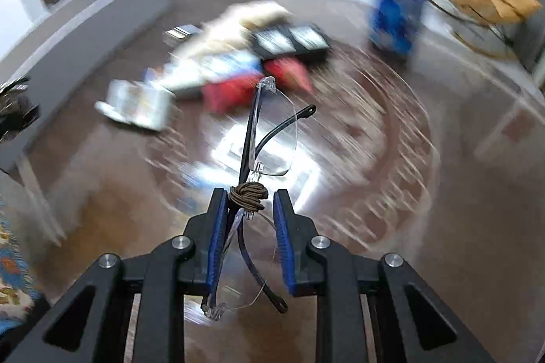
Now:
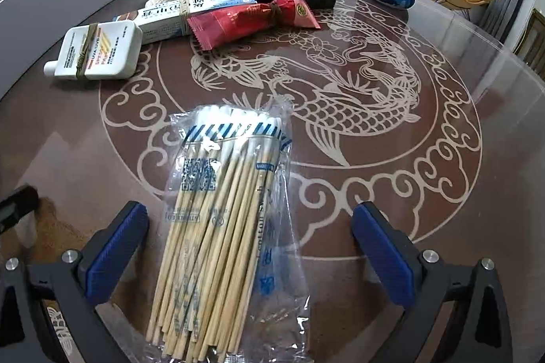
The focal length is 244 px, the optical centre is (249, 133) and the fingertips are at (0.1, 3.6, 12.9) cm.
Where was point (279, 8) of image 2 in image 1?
[275, 78]
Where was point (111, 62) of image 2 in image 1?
[149, 116]
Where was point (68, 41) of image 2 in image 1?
[115, 91]
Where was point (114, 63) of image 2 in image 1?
[152, 119]
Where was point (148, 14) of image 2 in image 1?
[176, 75]
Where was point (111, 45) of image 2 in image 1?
[149, 104]
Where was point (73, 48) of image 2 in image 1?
[120, 99]
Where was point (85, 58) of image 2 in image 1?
[130, 109]
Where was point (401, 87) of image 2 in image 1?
[365, 155]
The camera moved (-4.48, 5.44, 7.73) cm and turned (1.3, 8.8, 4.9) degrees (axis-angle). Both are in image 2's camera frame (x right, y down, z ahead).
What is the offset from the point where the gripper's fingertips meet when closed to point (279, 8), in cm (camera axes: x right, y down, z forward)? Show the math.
Match in image 1: (275, 78)
Lens distortion: too large to triangulate
Depth ≈ 19.8 cm
Right of the camera ≈ 2.7 cm
Down from the camera ≈ -11.3 cm
Offset = (right, down, depth) - fingertips = (2.7, -11.3, 19.8) - (0.1, 3.6, 12.9) = (2.6, -14.9, 6.9) cm
Would closing now pinch that exact spot? no
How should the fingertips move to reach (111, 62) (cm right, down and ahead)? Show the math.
Match in image 1: (149, 116)
Lens distortion: too large to triangulate
Depth ≈ 16.2 cm
Right of the camera ≈ -10.7 cm
Down from the camera ≈ -5.6 cm
Offset = (right, down, depth) - fingertips = (-10.7, -5.6, 16.2) - (0.1, 3.6, 12.9) = (-10.8, -9.2, 3.3) cm
Would closing now pinch that exact spot? no
